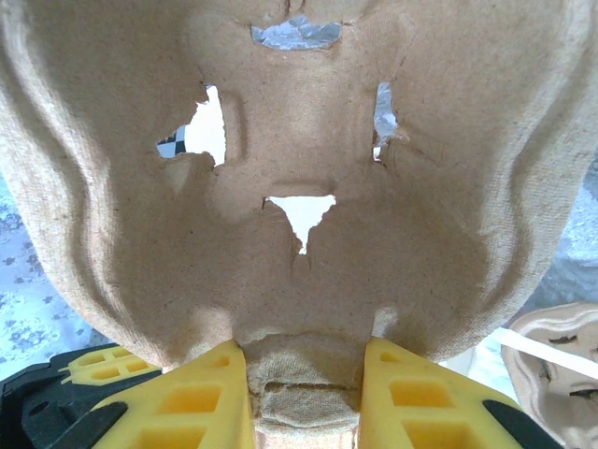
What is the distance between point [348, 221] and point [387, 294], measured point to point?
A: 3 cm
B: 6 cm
A
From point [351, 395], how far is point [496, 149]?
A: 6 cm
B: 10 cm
A
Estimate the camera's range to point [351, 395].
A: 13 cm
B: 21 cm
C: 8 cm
C
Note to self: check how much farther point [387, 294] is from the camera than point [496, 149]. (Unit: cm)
2 cm
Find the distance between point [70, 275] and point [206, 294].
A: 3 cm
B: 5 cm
A
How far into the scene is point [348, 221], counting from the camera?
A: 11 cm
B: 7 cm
A
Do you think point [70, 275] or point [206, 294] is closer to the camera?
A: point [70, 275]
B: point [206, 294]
A
